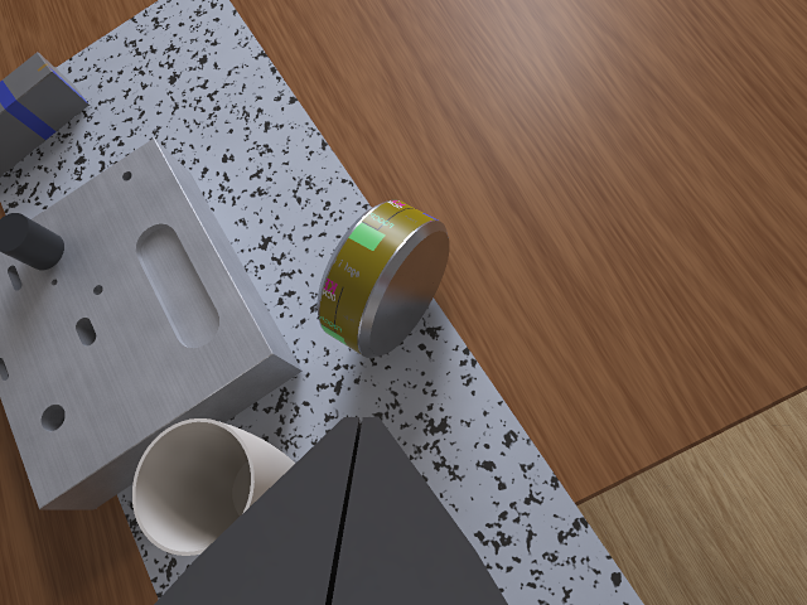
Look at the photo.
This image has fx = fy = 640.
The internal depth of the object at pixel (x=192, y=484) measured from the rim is 85 mm.
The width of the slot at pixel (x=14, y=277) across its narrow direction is 6 mm.
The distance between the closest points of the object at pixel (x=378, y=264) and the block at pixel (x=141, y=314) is 30 mm.
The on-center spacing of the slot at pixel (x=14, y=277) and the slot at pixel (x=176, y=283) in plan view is 113 mm.
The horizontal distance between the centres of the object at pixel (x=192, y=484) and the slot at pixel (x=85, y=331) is 136 mm.
